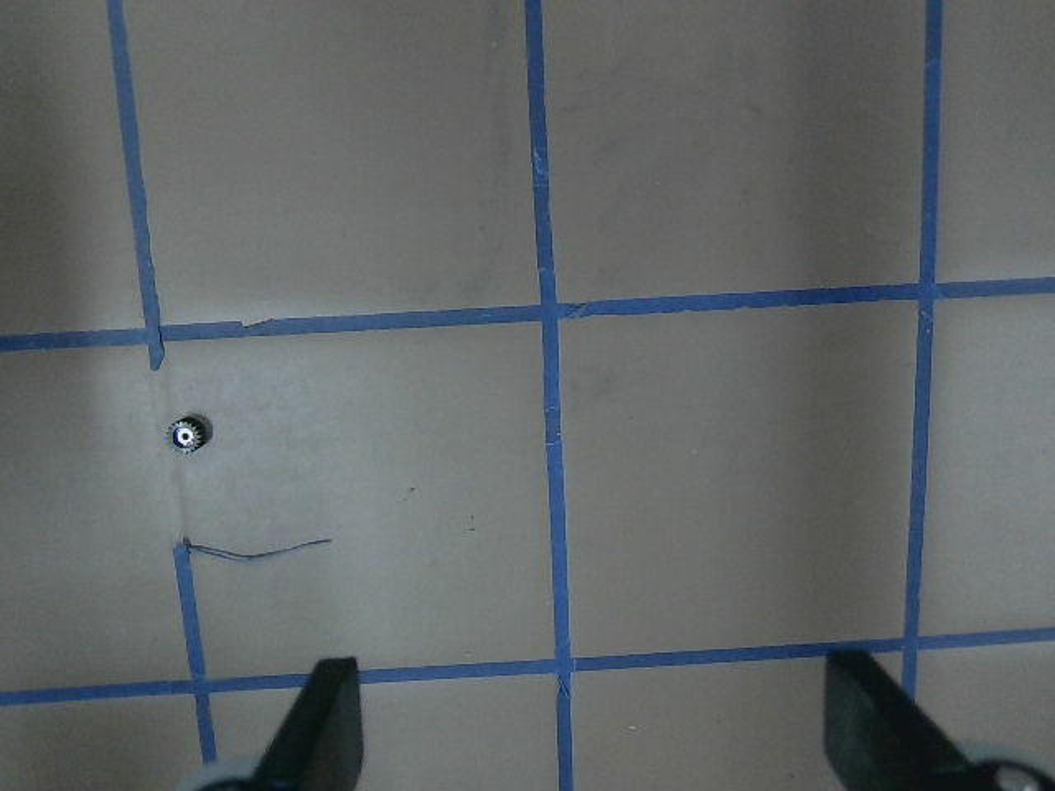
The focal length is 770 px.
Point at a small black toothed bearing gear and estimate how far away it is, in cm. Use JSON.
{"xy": [192, 429], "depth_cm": 48.4}
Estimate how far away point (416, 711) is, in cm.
52.6
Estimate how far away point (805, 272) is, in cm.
47.9
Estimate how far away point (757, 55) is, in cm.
45.6
